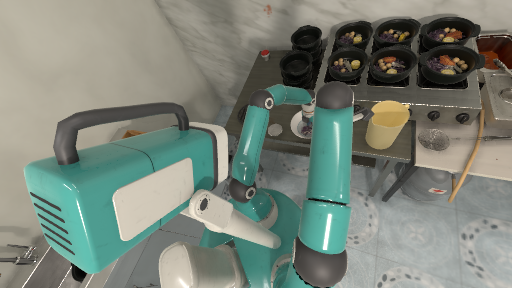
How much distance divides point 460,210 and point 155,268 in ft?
6.703

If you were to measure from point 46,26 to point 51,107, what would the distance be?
0.414 metres

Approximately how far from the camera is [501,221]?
132.7 cm

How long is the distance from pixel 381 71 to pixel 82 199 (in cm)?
123.0

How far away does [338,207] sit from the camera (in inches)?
12.33

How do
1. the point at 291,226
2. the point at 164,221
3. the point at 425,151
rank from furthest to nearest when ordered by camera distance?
the point at 425,151 > the point at 291,226 > the point at 164,221

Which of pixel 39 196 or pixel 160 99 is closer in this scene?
pixel 39 196

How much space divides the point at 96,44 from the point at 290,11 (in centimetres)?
123.1

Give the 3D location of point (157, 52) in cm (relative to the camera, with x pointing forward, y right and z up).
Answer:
(166.3, -79.7, 74.0)

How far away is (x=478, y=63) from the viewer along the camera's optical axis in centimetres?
84.1

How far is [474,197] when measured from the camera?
142.6 centimetres

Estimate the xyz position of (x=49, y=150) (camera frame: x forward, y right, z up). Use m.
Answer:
(1.148, -1.152, -0.036)

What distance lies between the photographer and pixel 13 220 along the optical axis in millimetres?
1060

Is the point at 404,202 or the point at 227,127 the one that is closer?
the point at 227,127

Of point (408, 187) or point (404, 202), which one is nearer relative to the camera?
point (408, 187)

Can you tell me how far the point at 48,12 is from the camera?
1061mm

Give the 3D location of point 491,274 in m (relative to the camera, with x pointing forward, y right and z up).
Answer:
(1.224, 1.402, -0.777)

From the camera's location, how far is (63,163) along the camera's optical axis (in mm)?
160

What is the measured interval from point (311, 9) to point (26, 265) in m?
2.163

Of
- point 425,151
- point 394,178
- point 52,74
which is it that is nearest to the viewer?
point 425,151

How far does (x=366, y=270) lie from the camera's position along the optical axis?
1.397 meters

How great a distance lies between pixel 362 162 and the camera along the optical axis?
5.041 feet

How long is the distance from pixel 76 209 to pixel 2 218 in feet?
4.838
